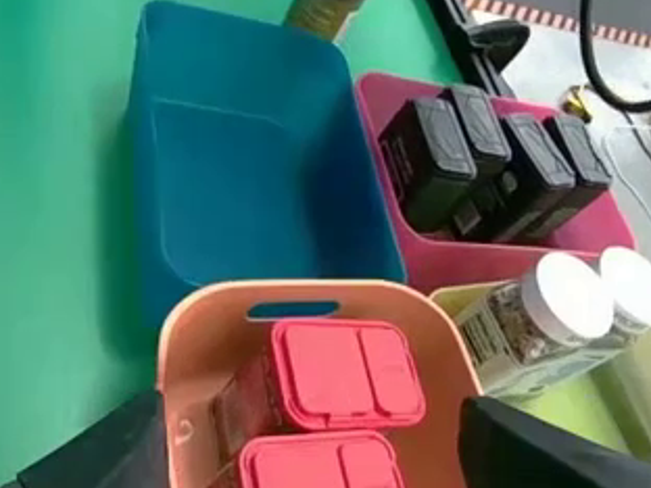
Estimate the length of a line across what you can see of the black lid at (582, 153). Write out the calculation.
Real span ~ 5.7 cm
Opposite edges: (558, 115), (604, 187)
Apparent span = sqrt((604 - 558)**2 + (187 - 115)**2) = 85 px
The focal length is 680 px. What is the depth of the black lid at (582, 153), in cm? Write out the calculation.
Depth = focal length * real span / apparent span = 680 * 5.7 / 85 = 45.6 cm
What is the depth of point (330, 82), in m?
0.421
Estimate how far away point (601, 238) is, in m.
0.457
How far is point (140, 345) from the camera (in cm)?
34.6
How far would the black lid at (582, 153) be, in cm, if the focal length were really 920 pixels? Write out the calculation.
Depth = focal length * real span / apparent span = 920 * 5.7 / 85 = 61.7 cm
